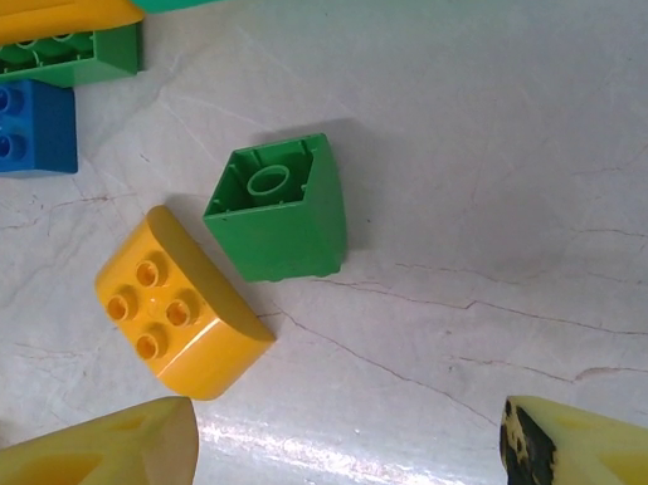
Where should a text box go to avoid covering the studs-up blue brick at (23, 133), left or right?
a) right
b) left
a) right
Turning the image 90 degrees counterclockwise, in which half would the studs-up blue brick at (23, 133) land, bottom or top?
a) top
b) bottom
b) bottom
